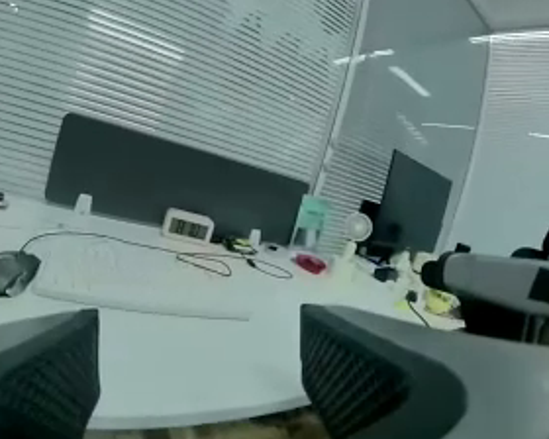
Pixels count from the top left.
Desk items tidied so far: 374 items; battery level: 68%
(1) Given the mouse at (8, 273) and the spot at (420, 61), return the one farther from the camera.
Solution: Seen from the camera, of the mouse at (8, 273) and the spot at (420, 61) the further one is the spot at (420, 61).
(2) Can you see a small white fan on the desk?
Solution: Yes, there is one.
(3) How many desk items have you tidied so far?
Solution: 374 items
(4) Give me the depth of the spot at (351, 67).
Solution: In this image, the depth of the spot at (351, 67) is roughly 1033 mm.
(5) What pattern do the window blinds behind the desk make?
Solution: Thin horizontal stripes
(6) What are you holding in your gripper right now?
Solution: I'm not holding anything; my gripper is open and empty.
